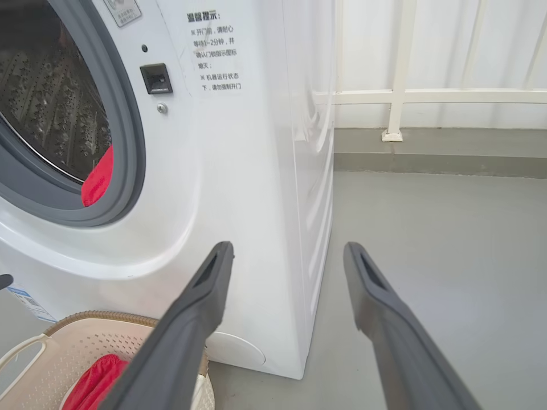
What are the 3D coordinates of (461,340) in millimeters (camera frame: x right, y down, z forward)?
(343, 247, 477)

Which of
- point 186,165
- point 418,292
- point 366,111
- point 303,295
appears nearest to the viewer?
point 186,165

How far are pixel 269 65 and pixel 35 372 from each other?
54.8 cm

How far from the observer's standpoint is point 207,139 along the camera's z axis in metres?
0.23

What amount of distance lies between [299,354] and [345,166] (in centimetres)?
81.2

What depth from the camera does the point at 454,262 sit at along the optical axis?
639mm

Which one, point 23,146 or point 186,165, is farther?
point 23,146

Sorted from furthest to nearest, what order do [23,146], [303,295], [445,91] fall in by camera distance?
1. [445,91]
2. [23,146]
3. [303,295]

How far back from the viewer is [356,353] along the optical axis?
48.2cm

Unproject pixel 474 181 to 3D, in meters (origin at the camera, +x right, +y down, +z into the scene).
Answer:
(0.670, -0.078, 0.916)

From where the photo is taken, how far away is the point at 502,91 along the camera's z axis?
36.26 inches

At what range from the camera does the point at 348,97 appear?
1.08 meters

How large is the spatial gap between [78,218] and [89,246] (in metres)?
0.05

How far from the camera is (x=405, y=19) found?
0.91m

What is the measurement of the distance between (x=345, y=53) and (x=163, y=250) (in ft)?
3.35

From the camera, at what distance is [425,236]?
2.386 ft

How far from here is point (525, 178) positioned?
0.90 meters

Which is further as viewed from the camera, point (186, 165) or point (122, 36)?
point (186, 165)

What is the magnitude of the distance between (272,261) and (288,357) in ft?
0.66

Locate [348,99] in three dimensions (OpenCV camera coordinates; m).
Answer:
(0.283, -0.400, 1.087)

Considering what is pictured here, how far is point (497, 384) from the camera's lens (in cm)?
40.8

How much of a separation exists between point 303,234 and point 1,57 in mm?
574

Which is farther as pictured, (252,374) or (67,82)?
(67,82)
